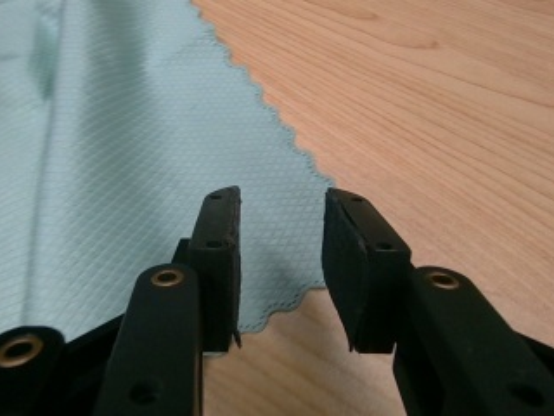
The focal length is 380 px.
- Can you tell how far the surface at (267,354) is from the camera, in meters?
- I'd estimate 0.114 m.
- Can you tell how far the cloth at pixel (59,174) is from the camera, in meters?
- I'd estimate 0.131 m.
- Can you tell how far the surface at (283,247) is from the camera, in meters?
- I'd estimate 0.130 m.
- Can you tell how far the surface at (553,273) is from the camera, in meters?
- I'd estimate 0.130 m.
